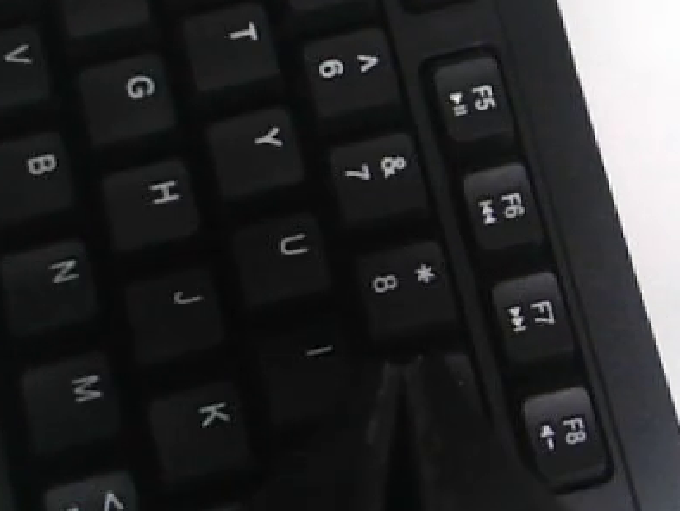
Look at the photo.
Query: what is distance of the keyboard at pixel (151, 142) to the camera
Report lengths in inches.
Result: about 5.7 in
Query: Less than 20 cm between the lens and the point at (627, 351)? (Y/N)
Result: Y
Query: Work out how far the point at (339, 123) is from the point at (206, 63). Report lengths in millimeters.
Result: about 25 mm
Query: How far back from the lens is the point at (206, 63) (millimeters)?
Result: about 145 mm
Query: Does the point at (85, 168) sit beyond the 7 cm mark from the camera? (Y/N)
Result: Y
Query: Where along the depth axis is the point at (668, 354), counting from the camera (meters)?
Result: about 0.150 m
